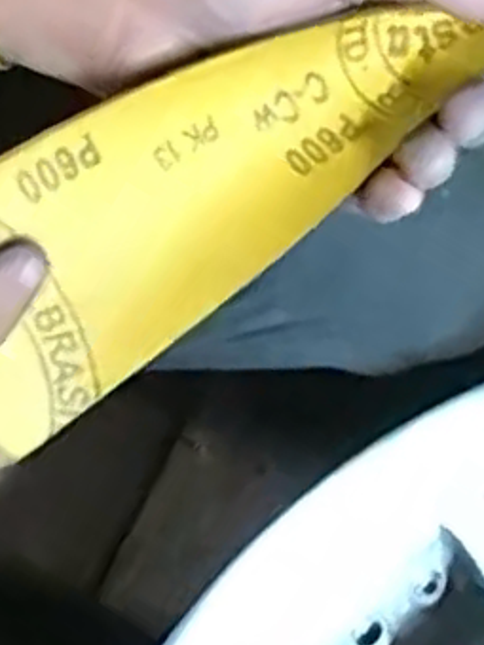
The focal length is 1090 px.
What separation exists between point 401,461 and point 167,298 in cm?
21.8

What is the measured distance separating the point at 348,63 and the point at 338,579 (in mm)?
255

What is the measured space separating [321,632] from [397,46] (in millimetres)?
274

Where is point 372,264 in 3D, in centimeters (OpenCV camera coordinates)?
(5.7, -2.5, 47.2)

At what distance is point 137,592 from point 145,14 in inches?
25.93

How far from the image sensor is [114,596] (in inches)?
34.92

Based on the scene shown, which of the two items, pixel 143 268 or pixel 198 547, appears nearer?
pixel 143 268

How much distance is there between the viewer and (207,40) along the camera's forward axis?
31.1 cm

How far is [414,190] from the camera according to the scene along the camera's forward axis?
0.298m

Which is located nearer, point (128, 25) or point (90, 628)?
point (128, 25)

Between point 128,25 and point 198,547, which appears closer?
point 128,25

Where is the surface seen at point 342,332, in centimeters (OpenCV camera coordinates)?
(4.5, 0.5, 49.2)

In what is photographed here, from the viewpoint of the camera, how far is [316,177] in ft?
1.062

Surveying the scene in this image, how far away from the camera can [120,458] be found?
930mm

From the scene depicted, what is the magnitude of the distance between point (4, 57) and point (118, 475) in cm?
61.3

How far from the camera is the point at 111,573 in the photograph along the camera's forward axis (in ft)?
2.933

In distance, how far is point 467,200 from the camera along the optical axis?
47.2 centimetres

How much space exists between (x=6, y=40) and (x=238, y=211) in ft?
0.305

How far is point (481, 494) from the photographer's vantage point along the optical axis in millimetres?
491

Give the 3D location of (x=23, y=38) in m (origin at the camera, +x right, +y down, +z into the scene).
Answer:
(-0.067, -0.087, 0.334)

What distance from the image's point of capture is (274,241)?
12.58 inches
